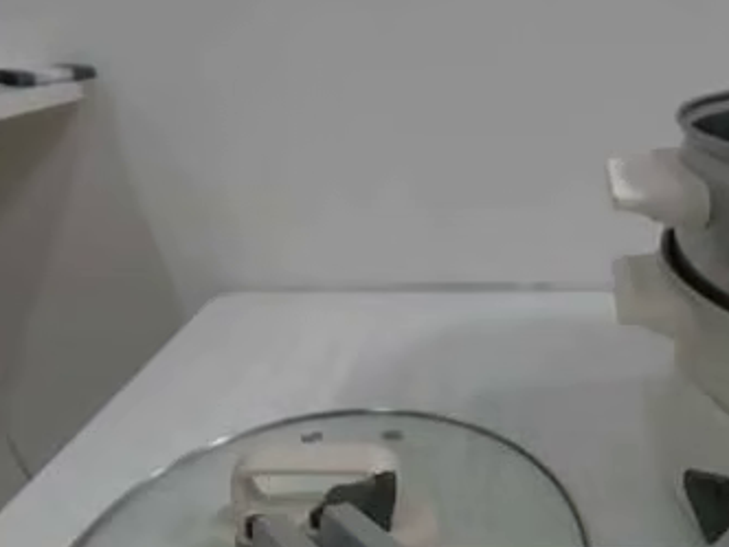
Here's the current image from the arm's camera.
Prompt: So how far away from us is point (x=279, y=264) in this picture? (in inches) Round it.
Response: Close to 30 inches.

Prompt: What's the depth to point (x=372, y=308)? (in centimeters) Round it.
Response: Depth: 70 centimeters.

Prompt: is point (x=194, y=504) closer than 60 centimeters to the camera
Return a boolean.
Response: true

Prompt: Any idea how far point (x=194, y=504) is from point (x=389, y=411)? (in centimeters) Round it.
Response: I get 15 centimeters.

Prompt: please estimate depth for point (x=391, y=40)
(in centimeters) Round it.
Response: Roughly 66 centimeters.

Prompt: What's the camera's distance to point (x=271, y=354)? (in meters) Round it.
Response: 0.63 meters.

